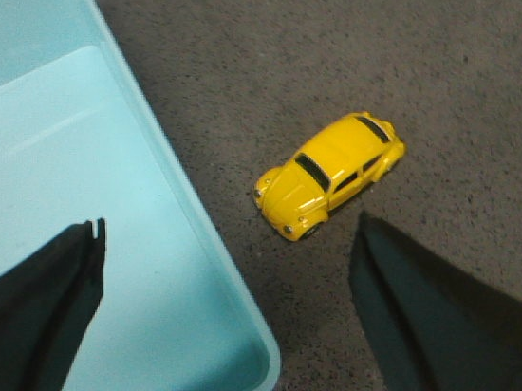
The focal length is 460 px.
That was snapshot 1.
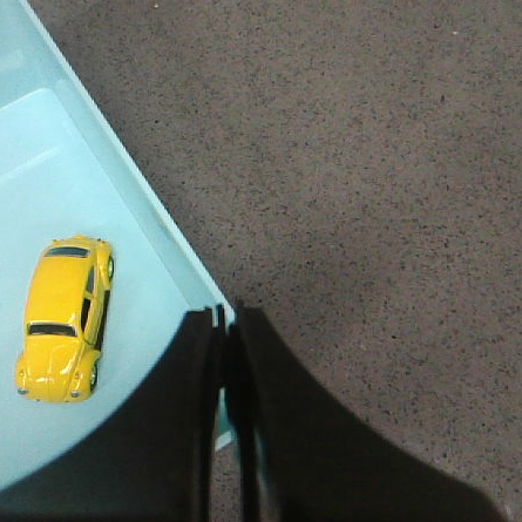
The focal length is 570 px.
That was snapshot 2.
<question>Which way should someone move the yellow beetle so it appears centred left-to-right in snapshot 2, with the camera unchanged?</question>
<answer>right</answer>
